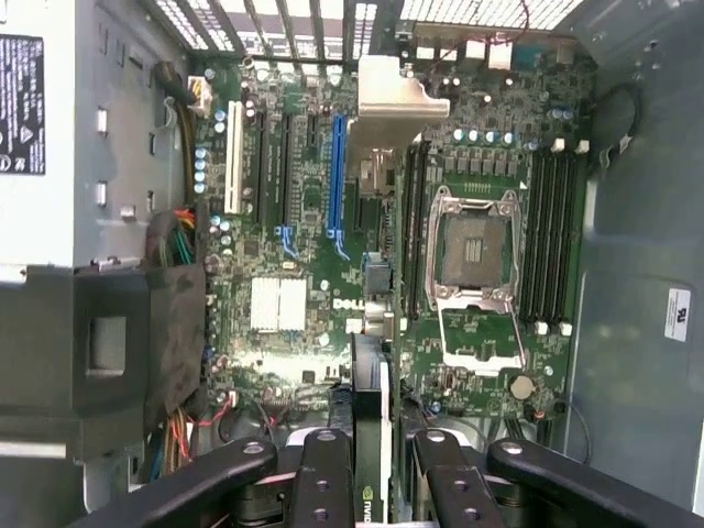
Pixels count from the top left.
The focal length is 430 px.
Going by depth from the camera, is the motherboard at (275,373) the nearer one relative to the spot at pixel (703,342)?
No
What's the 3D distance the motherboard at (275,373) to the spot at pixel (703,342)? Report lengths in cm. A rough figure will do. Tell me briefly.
The motherboard at (275,373) and the spot at pixel (703,342) are 29 centimetres apart.
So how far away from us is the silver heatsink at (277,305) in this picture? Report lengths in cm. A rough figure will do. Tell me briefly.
The distance from the camera to the silver heatsink at (277,305) is 35 centimetres.
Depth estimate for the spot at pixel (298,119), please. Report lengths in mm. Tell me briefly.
The camera is separated from the spot at pixel (298,119) by 347 millimetres.
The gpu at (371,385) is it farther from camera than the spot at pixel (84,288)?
No
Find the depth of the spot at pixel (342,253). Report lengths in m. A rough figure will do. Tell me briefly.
Looking through the camera, the spot at pixel (342,253) is about 0.34 metres away.
